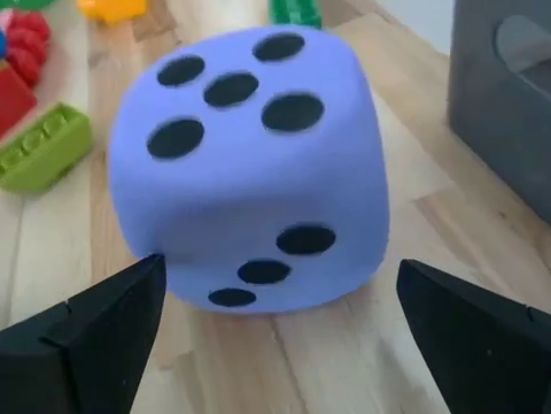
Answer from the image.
If the left and right halves of the photo were swapped, would the green brick located at (32, 161) end up in the left half? Answer: no
Suppose a detector swapped the horizontal pixel positions of the green brick located at (32, 161) and the die located at (249, 188), with x growing rightward. Would the x-value it gives the die located at (249, 188) be too large or too small? Answer: too small
Judging sizes from this photo as if everything were the same distance away, would you overestimate or underestimate the size of the die located at (249, 188) relative to the green brick located at (32, 161)? Answer: overestimate
If the rule is 'grab the die located at (249, 188) unless it is closer to the camera than the green brick located at (32, 161)', should the die located at (249, 188) be grabbed? Answer: no
